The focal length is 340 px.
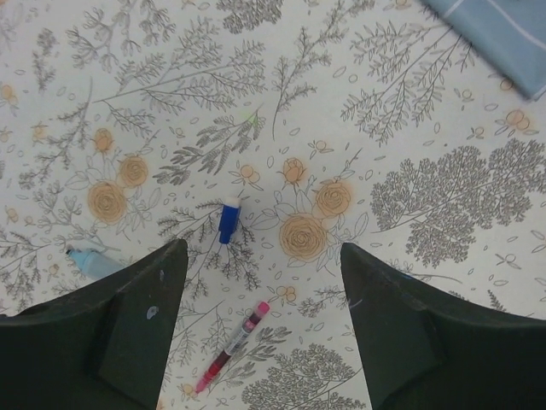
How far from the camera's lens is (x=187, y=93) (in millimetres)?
277

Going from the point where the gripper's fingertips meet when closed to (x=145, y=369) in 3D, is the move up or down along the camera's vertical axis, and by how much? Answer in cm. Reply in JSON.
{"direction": "down", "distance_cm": 3.0}

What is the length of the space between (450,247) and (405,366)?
212mm

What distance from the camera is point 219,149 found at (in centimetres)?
28.0

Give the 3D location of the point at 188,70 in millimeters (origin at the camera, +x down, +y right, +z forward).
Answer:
(-113, -64, 274)

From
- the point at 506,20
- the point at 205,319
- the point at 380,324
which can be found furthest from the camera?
the point at 205,319

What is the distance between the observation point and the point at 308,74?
0.846 feet

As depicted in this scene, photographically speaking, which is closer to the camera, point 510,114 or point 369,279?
point 369,279

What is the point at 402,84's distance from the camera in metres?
0.25

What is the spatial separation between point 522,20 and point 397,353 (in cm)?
25.4

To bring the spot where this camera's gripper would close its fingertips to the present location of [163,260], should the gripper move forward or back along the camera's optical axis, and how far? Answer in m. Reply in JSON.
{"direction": "back", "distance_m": 0.035}

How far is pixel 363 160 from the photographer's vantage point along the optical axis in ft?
0.86

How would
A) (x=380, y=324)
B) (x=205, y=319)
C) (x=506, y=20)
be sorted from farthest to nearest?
1. (x=205, y=319)
2. (x=506, y=20)
3. (x=380, y=324)

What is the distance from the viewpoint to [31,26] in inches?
11.53

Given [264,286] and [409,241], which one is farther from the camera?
[264,286]

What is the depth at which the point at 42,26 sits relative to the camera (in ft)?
0.96

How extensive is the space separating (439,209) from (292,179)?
117 mm

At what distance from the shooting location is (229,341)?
30.7cm

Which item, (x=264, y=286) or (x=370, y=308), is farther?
(x=264, y=286)

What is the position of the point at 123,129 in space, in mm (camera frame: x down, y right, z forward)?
(-69, -126, 293)

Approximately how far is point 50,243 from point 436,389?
0.36m

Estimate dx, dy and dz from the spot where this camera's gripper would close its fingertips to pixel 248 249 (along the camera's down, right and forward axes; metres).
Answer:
(0.018, -0.014, 0.140)

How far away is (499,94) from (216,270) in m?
0.26

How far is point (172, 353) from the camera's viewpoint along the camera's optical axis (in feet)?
1.05

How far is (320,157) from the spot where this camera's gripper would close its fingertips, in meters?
0.14

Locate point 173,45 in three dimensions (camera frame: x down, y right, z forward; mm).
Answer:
(-133, -76, 273)

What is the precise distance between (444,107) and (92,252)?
1.056ft
